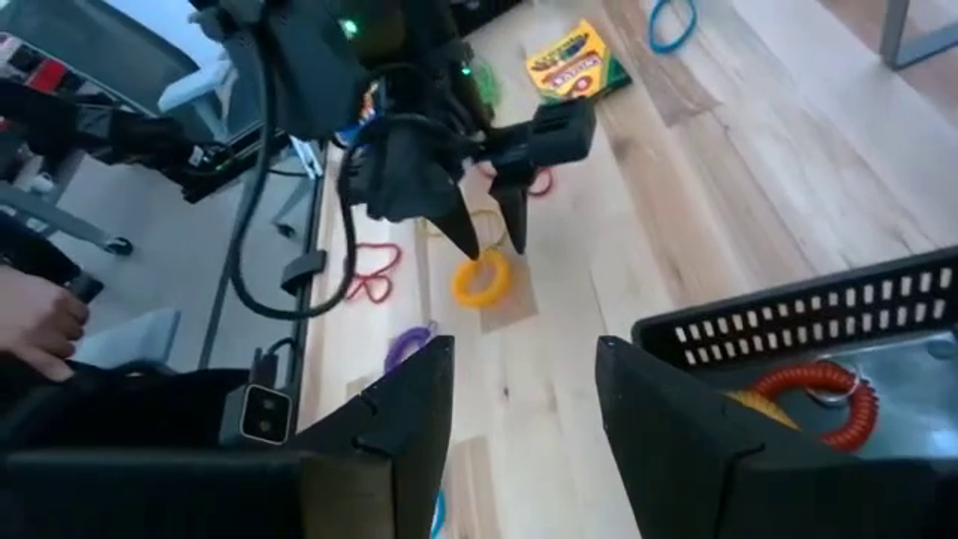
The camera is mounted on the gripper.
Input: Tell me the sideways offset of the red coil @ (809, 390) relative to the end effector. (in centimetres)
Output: right by 15.3
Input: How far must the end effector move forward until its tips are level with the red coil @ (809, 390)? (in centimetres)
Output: 10.9
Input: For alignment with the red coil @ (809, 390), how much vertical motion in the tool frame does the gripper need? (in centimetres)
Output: down by 8.4
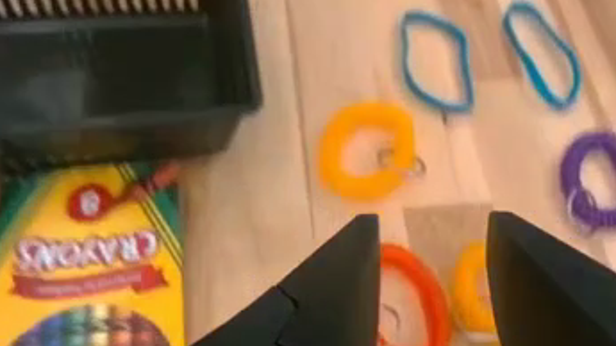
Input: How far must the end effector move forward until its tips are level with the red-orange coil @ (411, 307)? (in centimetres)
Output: 11.5
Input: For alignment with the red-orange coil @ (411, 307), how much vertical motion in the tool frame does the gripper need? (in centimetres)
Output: down by 10.0
